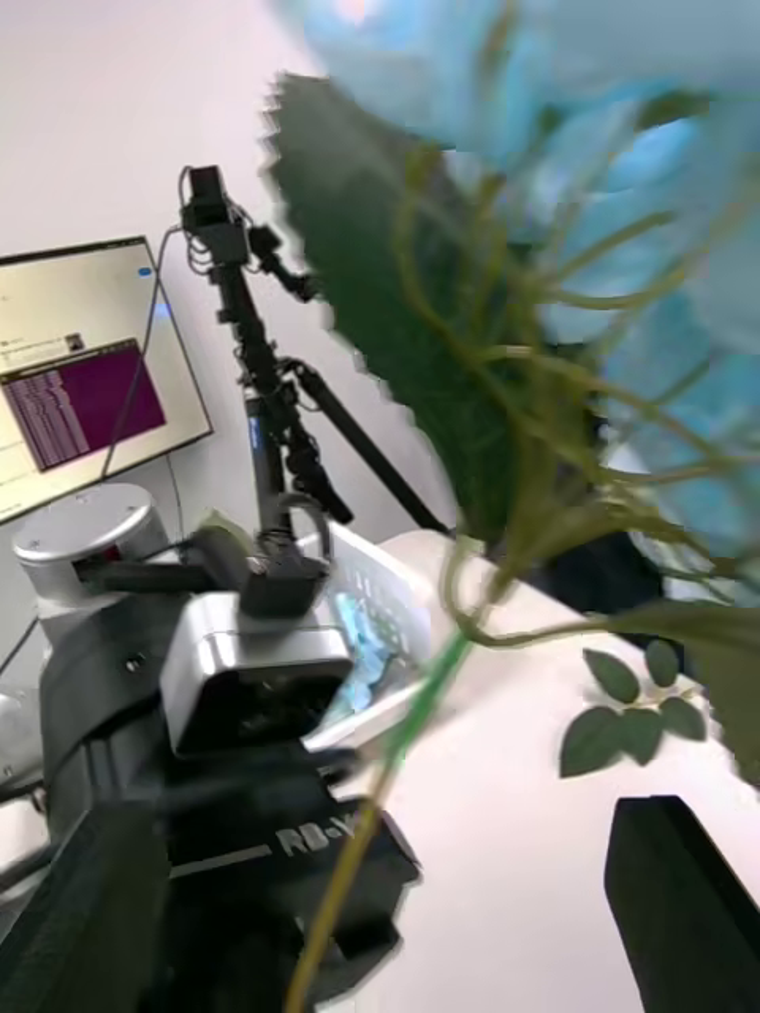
Can you tell whether the broad dark leaf near (597, 736) is broader than 9 cm? Return a boolean.
False
